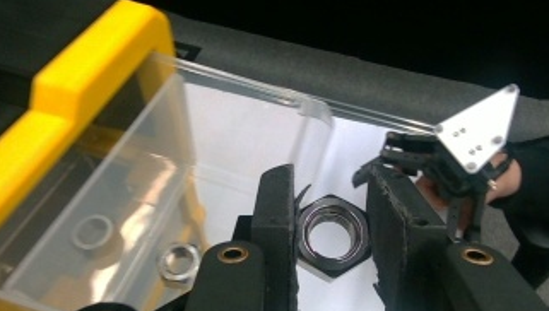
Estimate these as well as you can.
<question>Give the depth of the spot at (x=361, y=82) relative to the camera. I need it in m.</question>
<answer>1.49 metres.</answer>
<question>If I'm looking through this camera, how far away is the spot at (x=301, y=7) in m?</question>
<answer>1.42 metres.</answer>
<question>I'd like to know the distance between the spot at (x=135, y=16) and the spot at (x=483, y=36). I need it in m.</question>
<answer>1.42 metres.</answer>
<question>Depth check: which is nearer the camera, the spot at (x=520, y=19) or the spot at (x=135, y=16)?</question>
<answer>The spot at (x=135, y=16).</answer>
<question>Which lies at the greater depth: the spot at (x=135, y=38) or the spot at (x=483, y=36)?</question>
<answer>The spot at (x=483, y=36).</answer>
<question>Is distance camera to the spot at (x=440, y=60) smaller than 2.8 metres? True or false?</question>
<answer>True.</answer>
